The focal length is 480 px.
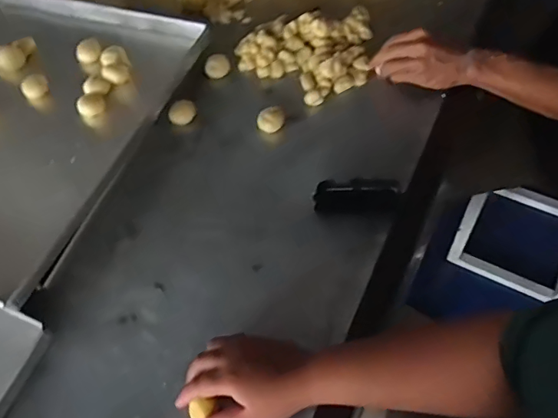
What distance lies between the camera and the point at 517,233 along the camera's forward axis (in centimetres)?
124.0

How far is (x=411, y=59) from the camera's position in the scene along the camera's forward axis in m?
0.680

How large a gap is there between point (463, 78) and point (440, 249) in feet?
2.335

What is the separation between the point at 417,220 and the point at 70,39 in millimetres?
686

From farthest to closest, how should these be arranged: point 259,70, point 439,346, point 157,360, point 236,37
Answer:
point 236,37 > point 259,70 > point 157,360 > point 439,346

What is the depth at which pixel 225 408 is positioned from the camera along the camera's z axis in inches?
19.76

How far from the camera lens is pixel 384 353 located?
51.7 centimetres

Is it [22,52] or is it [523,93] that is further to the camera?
[22,52]

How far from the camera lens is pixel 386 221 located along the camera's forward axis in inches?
24.05

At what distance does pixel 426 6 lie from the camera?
2.907ft

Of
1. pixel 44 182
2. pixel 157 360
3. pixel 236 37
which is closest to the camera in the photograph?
pixel 157 360

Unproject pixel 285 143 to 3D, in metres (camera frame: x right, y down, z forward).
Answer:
(0.009, -0.094, 0.698)

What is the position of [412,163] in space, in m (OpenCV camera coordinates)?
(0.175, -0.058, 0.631)

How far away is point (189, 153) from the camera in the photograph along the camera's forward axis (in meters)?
0.717

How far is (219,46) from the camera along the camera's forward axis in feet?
2.822

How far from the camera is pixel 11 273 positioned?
0.604 m

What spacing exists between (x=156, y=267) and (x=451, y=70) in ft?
1.578

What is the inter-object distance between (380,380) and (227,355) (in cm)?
16.6

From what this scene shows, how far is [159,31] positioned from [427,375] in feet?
2.188

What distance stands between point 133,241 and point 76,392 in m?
0.195

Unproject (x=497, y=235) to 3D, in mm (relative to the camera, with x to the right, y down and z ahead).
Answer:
(556, 68, 1216)

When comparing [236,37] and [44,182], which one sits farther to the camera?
[236,37]

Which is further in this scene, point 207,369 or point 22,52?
point 22,52
